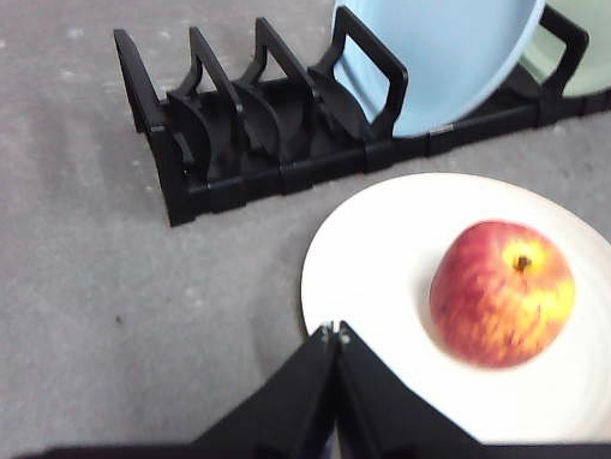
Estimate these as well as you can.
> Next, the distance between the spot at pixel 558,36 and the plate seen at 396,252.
0.246 m
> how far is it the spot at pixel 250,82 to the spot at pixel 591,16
0.292 m
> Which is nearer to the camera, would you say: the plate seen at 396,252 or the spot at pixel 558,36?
the plate seen at 396,252
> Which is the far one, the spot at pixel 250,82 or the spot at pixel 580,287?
the spot at pixel 250,82
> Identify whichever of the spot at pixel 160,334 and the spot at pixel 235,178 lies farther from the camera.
the spot at pixel 235,178
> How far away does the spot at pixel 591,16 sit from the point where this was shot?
0.451 m
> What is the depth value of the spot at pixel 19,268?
0.340 m
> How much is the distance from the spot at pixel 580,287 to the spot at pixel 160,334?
0.253 m
